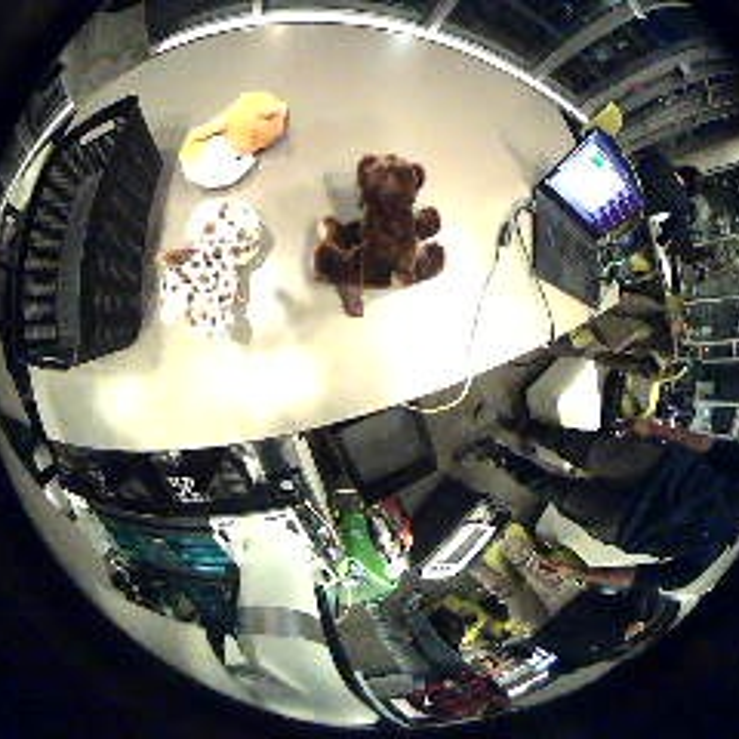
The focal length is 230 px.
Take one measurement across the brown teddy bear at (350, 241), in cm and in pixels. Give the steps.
Real size ≈ 15.1 cm
Opposite edges: (314, 261), (414, 207)
Size in the image = √((414 − 314)² + (261 − 207)²) = 114 px
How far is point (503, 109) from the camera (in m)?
0.522
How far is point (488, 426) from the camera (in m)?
1.221
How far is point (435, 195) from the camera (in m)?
0.401
